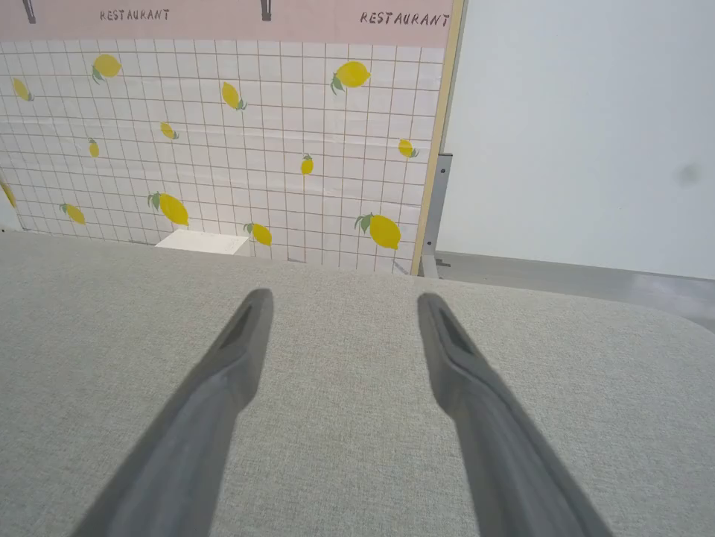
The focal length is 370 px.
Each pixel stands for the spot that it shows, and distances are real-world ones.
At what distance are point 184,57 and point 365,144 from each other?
17.79 inches

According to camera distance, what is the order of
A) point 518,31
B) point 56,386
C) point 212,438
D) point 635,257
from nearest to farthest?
point 212,438
point 56,386
point 518,31
point 635,257

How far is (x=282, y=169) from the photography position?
0.893 meters

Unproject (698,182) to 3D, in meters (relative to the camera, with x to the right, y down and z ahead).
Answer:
(0.853, -0.215, 0.945)

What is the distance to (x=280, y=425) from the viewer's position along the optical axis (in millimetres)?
248

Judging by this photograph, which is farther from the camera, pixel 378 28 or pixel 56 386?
pixel 378 28

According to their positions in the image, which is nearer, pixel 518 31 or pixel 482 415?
pixel 482 415

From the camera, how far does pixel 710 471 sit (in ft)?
0.821

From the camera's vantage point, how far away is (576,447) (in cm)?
25.6

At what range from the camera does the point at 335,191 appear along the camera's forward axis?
0.903 metres

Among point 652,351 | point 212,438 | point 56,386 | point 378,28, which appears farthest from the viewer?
point 378,28

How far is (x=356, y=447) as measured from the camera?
0.240m

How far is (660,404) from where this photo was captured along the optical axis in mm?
301

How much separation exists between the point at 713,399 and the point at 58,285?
0.631m

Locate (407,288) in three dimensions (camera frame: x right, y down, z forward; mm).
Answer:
(57, 23, 426)

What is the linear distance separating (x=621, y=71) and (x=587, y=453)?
3.092 feet

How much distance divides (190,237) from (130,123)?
1.049 feet

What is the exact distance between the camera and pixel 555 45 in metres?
0.845

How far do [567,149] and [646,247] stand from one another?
1.213ft

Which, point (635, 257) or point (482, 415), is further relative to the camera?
point (635, 257)

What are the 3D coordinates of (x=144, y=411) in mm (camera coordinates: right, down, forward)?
(-150, 101, 247)

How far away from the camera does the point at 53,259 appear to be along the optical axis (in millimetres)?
424

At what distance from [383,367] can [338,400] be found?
0.050 metres
